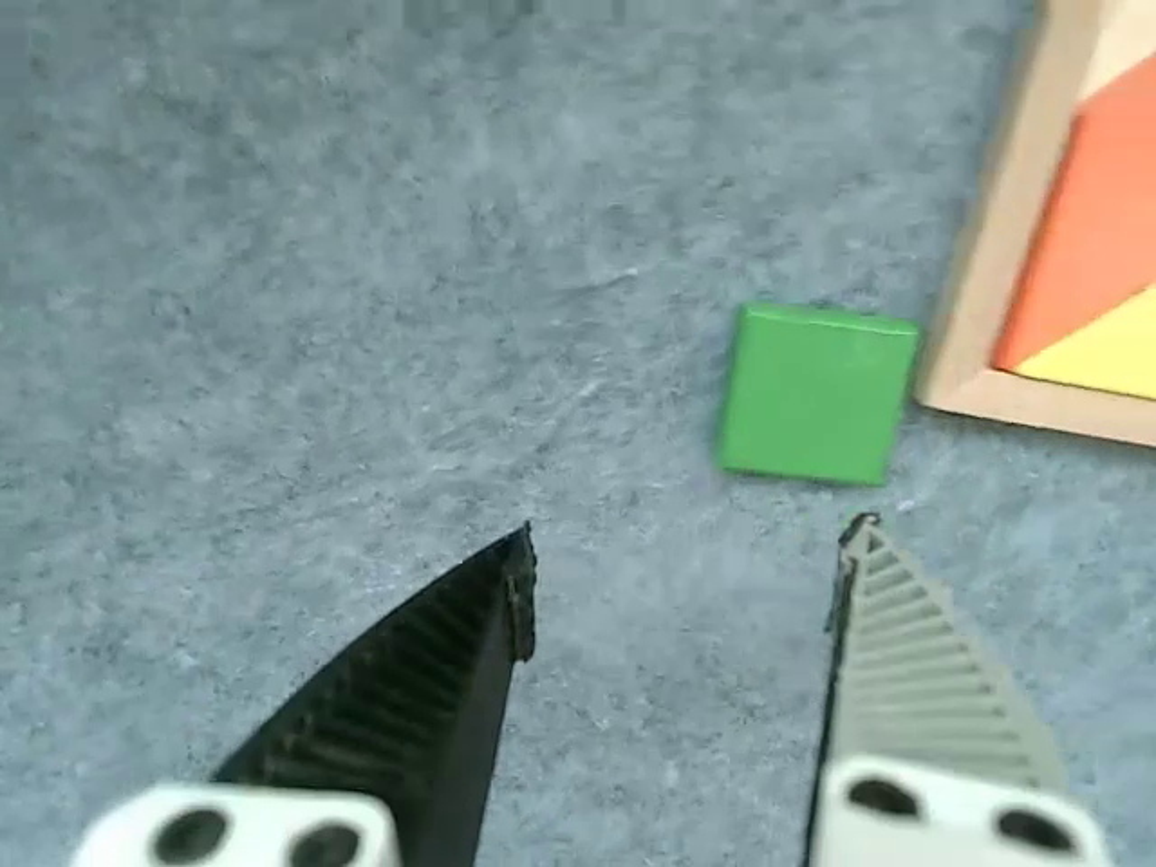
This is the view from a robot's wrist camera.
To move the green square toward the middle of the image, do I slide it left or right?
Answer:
left
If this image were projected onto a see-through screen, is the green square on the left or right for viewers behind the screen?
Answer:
left
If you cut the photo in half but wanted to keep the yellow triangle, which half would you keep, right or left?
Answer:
right
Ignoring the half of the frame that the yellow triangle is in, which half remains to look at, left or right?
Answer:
left
